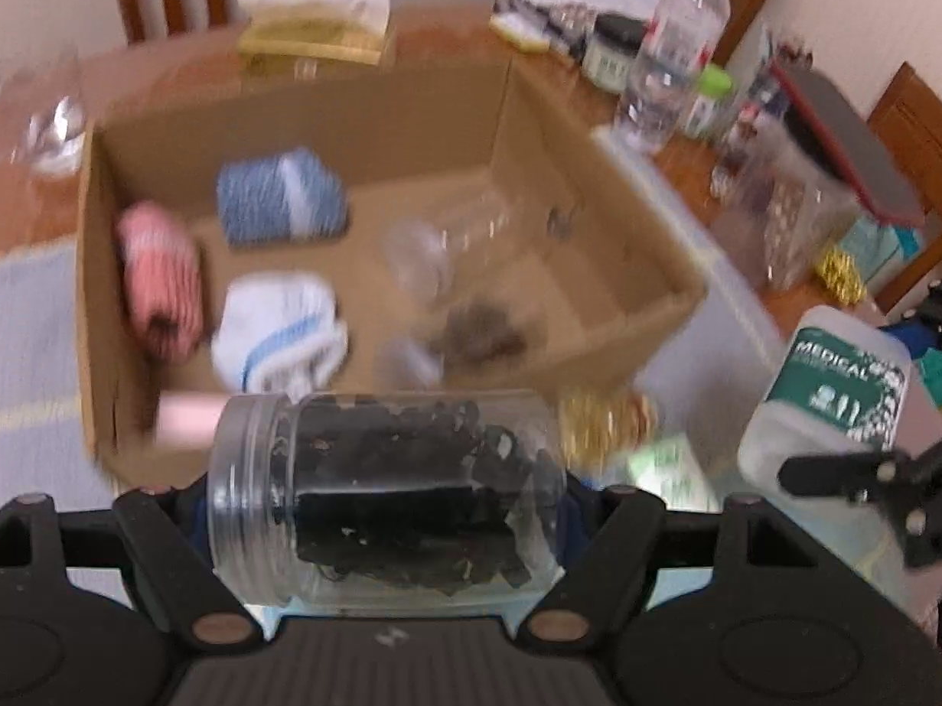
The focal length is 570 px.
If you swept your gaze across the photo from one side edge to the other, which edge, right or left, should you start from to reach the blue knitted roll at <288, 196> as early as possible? Left
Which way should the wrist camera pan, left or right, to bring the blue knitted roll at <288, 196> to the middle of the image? Left
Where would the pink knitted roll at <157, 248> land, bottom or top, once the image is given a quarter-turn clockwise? Top
